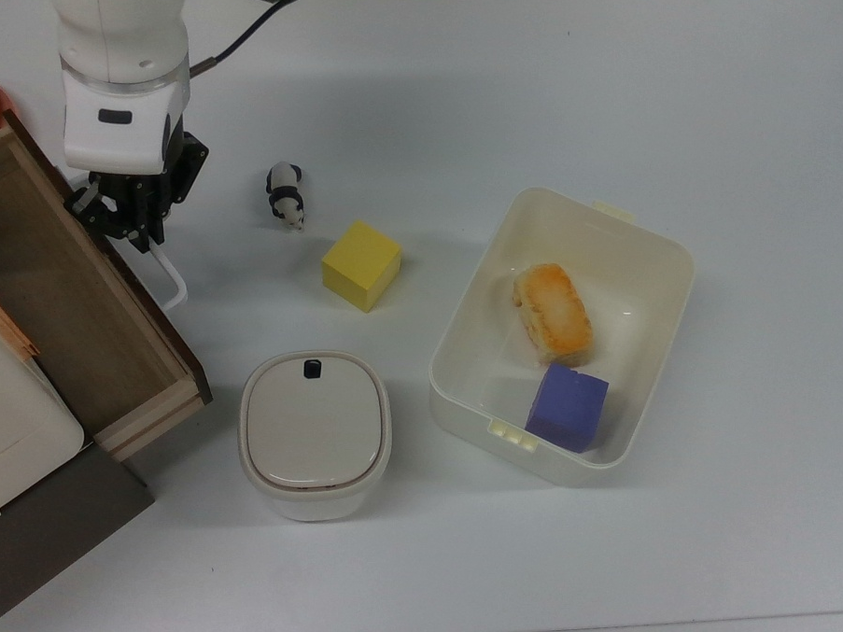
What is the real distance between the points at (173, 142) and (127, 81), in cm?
8.7
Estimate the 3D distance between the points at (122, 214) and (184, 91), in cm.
16.5
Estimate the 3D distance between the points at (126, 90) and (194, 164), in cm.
16.5
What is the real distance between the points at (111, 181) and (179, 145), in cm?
6.1
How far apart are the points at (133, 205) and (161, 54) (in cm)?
17.2
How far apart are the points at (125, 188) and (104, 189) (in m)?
0.021
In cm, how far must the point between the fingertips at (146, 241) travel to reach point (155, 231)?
2.0
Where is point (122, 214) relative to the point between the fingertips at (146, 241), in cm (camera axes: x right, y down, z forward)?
-0.6, -2.0, -5.0
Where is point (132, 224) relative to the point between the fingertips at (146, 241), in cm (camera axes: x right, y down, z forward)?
0.3, -1.1, -5.4
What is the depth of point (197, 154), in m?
0.715
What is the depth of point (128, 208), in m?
0.701
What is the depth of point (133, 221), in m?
0.710
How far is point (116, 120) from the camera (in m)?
0.559
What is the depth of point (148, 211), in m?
0.740
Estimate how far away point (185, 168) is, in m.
0.723
